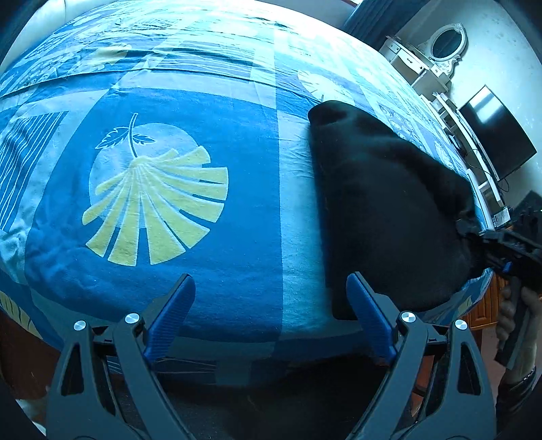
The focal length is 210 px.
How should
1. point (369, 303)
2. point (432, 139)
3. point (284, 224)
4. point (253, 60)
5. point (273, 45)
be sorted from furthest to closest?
point (432, 139)
point (273, 45)
point (253, 60)
point (284, 224)
point (369, 303)

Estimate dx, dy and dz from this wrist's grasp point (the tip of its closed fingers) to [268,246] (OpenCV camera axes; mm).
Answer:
(-2, -14, 24)

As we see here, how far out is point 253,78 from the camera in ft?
0.81

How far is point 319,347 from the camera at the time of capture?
14.7 centimetres

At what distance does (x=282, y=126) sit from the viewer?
218 mm

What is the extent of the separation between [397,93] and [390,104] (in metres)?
0.22

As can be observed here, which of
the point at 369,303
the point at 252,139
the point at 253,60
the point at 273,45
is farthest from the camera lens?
the point at 273,45

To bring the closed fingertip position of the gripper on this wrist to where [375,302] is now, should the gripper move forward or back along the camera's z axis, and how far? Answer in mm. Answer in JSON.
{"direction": "back", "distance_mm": 51}

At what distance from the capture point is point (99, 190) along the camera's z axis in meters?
0.12

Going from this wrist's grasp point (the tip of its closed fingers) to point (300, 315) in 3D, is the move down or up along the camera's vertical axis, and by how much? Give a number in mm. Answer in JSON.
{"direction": "down", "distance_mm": 36}

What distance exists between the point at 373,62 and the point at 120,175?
1.06 meters

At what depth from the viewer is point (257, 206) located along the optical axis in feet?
0.54

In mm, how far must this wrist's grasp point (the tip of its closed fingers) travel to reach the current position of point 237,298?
29

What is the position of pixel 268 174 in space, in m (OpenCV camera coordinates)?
(-0.002, -0.040, 0.183)

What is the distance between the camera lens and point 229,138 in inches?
7.28

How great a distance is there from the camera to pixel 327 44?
52.6cm

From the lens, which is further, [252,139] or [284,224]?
[252,139]

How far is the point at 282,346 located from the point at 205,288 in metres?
0.07

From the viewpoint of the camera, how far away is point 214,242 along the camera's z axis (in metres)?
0.14

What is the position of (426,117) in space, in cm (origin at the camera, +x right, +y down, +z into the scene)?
(61.4, -40.0, 58.1)

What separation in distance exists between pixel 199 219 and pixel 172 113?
122 mm

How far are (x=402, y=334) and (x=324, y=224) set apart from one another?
128 mm

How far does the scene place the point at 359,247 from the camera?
134 mm

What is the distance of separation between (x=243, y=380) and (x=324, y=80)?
48.1 cm

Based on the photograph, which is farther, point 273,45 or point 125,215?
point 273,45

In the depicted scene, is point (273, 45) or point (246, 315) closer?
point (246, 315)

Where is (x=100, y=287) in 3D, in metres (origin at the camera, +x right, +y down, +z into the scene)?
(-0.113, 0.045, 0.099)
